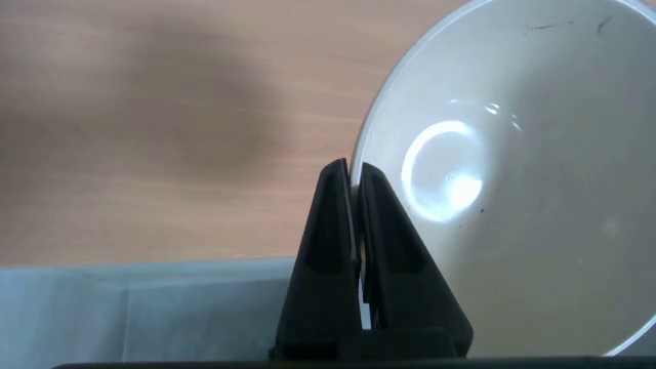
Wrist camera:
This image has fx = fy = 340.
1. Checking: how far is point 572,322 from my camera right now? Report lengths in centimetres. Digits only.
14.8
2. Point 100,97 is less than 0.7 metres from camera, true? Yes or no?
yes
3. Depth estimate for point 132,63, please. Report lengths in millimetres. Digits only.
322
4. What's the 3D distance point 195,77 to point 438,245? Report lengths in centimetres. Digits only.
29.3
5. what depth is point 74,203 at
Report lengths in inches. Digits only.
11.0
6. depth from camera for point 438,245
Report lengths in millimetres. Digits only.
171
